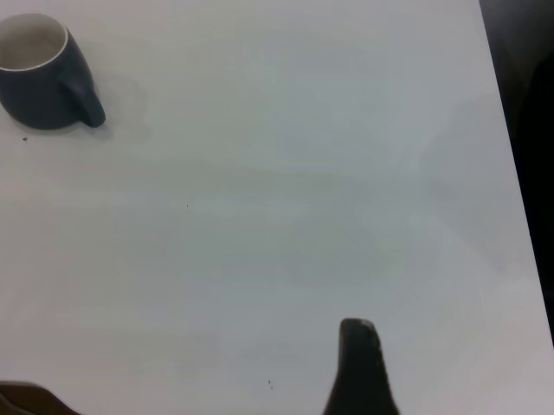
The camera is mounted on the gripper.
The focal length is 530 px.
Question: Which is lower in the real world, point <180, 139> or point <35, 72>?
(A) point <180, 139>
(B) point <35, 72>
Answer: A

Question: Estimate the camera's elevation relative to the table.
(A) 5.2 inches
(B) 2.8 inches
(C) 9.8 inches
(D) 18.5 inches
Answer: D

